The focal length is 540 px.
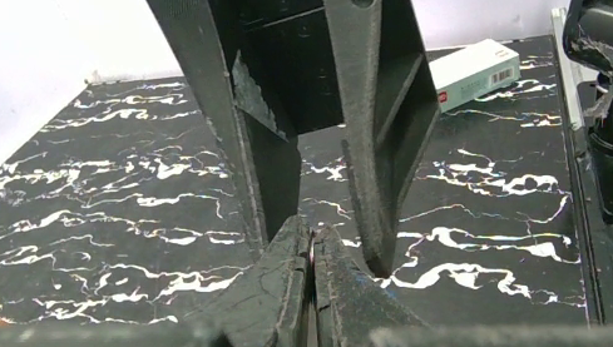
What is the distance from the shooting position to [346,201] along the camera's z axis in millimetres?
500

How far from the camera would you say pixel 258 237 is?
159mm

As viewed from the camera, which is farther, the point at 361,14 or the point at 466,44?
the point at 466,44

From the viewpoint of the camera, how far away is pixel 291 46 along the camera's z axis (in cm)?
19.1

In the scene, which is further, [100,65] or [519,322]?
[100,65]

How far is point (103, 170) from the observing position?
2.167ft

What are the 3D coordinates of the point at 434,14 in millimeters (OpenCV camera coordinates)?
(173, -215, 723)

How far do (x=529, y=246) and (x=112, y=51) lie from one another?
74.3cm

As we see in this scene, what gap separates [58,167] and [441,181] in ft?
1.601

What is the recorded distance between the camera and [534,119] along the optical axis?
526 millimetres

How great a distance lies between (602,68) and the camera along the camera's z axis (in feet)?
1.320

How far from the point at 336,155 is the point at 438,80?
0.136 meters

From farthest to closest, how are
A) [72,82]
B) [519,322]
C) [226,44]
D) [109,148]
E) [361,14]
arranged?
[72,82], [109,148], [519,322], [226,44], [361,14]

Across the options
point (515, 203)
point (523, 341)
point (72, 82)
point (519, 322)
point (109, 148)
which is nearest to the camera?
point (523, 341)

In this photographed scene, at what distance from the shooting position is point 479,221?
0.438m

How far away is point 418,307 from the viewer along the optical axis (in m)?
0.387

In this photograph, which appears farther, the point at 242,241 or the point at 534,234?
the point at 242,241

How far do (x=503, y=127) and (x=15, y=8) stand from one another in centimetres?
70.5

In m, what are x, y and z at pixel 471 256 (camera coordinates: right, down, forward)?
(0.126, 0.063, 0.411)

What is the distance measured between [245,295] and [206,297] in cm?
37.3

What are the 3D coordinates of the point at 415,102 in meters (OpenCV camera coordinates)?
(0.039, -0.025, 0.192)

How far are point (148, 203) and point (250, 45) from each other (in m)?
0.425

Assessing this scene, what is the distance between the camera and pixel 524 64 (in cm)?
61.3
